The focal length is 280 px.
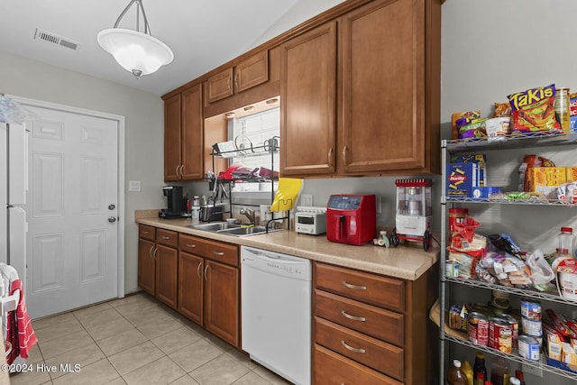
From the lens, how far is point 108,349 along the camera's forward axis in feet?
7.13

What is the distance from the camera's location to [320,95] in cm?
194

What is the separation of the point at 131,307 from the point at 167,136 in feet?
6.67

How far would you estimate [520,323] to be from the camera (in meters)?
1.32

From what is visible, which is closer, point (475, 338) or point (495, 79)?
point (475, 338)

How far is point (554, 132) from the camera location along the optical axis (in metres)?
1.16

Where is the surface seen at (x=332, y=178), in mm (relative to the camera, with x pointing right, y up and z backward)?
(347, 115, -2193)

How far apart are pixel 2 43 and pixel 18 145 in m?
1.26

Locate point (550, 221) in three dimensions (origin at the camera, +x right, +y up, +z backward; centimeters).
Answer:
(134, -15, -141)

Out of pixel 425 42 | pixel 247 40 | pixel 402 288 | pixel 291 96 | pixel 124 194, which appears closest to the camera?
pixel 402 288

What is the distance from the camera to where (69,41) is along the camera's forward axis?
244 cm

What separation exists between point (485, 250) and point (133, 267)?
3507 mm

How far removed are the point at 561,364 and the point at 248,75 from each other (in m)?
2.67

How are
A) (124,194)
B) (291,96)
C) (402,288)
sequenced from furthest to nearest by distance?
(124,194) → (291,96) → (402,288)

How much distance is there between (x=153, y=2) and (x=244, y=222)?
2.04 m

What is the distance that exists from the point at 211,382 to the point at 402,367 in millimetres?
1239

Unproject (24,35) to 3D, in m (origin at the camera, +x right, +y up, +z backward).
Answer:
(-2.21, 1.32, -2.32)

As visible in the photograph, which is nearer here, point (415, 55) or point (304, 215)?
point (415, 55)

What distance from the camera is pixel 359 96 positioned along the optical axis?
69.2 inches

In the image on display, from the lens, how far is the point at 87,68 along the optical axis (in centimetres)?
282

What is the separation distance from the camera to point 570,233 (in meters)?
1.28

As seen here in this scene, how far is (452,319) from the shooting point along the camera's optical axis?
1444mm

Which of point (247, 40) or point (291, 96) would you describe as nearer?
point (291, 96)
